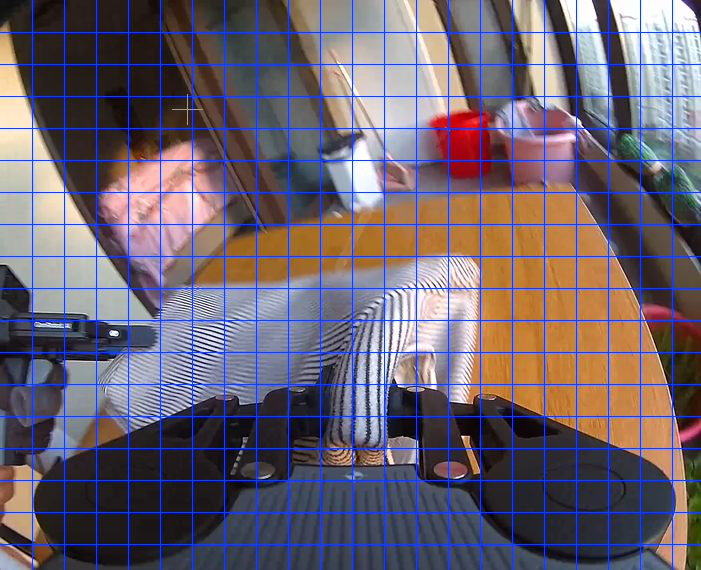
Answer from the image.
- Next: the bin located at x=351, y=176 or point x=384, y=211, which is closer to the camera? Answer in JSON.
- {"estimate": "point x=384, y=211"}
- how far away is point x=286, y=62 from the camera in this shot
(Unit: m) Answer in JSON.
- {"estimate_m": 1.56}
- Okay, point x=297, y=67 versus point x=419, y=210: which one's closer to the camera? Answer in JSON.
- {"estimate": "point x=419, y=210"}
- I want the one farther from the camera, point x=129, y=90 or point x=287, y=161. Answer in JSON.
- {"estimate": "point x=129, y=90"}
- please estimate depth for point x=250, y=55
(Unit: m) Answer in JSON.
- {"estimate_m": 1.51}
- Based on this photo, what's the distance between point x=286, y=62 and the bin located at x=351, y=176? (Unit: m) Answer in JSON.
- {"estimate_m": 0.91}
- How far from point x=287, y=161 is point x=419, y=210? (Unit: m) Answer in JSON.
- {"estimate_m": 1.48}
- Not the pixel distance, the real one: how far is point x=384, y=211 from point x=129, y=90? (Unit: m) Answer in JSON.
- {"estimate_m": 3.78}
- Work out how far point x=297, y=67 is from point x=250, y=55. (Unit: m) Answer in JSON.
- {"estimate_m": 0.33}
